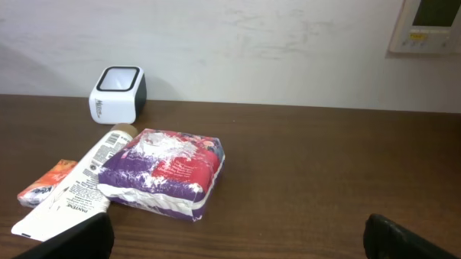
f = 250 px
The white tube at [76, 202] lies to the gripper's left.
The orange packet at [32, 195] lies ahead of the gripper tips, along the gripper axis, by seventeen centimetres.
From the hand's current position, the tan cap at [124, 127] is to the left.
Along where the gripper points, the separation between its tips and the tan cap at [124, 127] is thirty centimetres.
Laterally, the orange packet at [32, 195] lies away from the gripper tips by twenty-five centimetres to the left.
